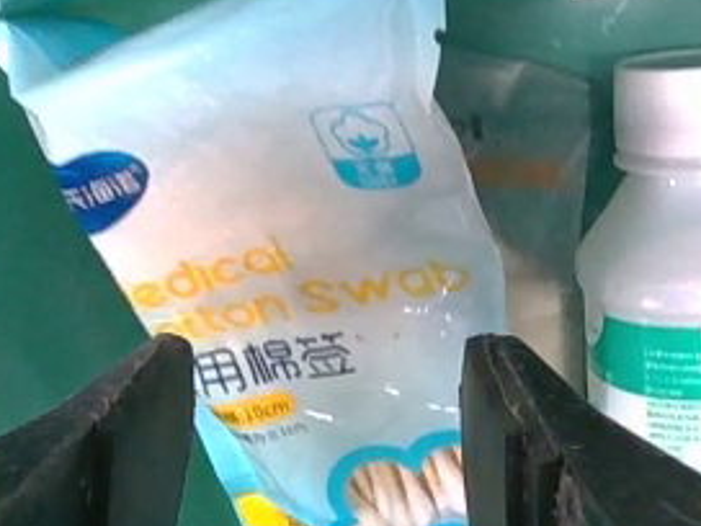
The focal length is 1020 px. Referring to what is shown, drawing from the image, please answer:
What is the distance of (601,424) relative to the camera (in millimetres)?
105

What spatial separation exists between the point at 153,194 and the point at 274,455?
0.065 meters

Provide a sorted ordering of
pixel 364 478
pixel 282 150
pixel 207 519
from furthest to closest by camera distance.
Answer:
pixel 207 519 → pixel 364 478 → pixel 282 150

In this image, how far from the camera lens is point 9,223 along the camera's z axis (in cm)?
19.4

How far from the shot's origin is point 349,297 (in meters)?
0.180

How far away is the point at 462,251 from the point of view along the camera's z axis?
0.170 meters

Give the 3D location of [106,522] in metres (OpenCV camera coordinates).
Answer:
(-0.023, 0.025, 0.099)

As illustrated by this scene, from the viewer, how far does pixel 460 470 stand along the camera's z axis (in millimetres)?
198

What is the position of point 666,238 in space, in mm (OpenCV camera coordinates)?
(56, -4, 178)

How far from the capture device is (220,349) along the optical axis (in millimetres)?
192

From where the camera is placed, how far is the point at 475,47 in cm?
21.7

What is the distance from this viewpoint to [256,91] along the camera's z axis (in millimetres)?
155

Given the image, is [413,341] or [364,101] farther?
[413,341]

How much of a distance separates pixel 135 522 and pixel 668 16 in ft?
0.490

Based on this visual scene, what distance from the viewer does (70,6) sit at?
6.66 inches

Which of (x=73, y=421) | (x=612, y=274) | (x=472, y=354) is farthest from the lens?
(x=612, y=274)

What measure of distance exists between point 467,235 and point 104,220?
0.062 meters

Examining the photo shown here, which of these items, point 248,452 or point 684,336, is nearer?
point 684,336

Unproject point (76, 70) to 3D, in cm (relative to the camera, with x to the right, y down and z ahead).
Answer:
(-4.4, -3.1, 16.3)

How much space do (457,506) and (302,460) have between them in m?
0.032

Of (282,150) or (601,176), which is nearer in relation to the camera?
(282,150)

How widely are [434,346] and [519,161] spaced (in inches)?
1.96

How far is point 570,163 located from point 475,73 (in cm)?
2.8
